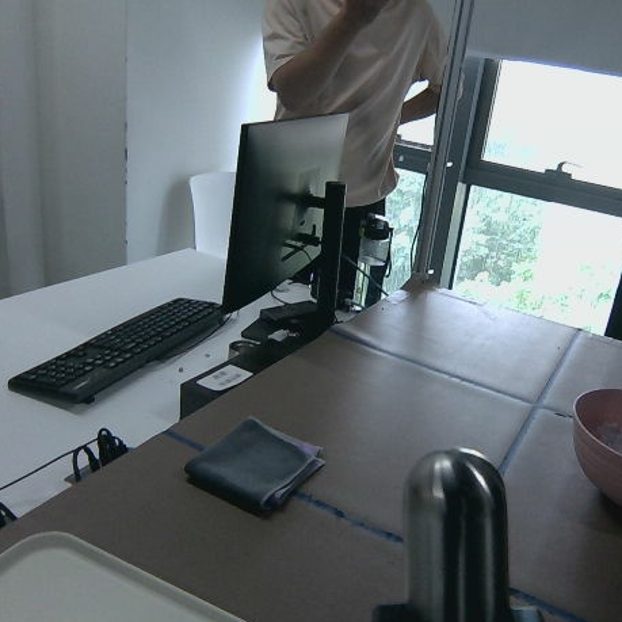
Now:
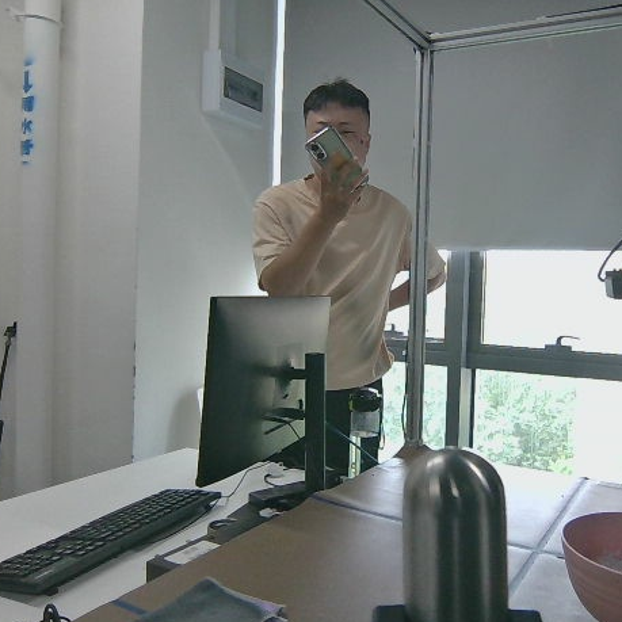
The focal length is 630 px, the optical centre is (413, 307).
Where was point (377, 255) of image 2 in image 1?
[395, 63]
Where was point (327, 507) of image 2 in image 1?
[344, 343]
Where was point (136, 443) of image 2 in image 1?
[129, 229]
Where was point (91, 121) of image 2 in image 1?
out of view
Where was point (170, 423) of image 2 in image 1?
[162, 210]
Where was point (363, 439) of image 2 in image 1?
[372, 267]
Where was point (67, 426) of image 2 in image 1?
[55, 202]
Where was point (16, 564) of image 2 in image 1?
[51, 372]
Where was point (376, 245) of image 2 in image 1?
[394, 54]
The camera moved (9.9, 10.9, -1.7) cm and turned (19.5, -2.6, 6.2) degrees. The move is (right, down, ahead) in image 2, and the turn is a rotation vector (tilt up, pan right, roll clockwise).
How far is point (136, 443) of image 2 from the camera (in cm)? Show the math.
In image 1: (129, 229)
Lens distortion: small
Without the rotation = (129, 229) rotated by (-19.5, 2.6, -6.2) degrees = (161, 475)
Disparity in y = 475 - 443 = 32 px
Pixels from centre = 475 - 307 = 168 px
Depth = (focal length × move down - pixels from centre × move ahead) / disparity = (630 × 10.9 - 168 × (-1.7)) / 32 = (6867 - (-285.6)) / 32 = 7152.6 / 32 = 223.5 cm
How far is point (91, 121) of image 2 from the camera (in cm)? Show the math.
In image 1: out of view, so can't triangulate
Depth ≈ 233.1 cm
